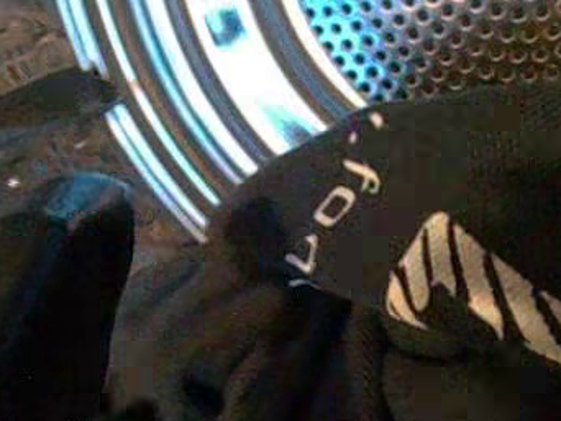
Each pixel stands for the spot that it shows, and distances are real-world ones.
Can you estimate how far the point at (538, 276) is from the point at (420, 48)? 370 mm
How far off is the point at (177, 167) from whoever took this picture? 485 mm
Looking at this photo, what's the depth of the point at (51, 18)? 465 mm
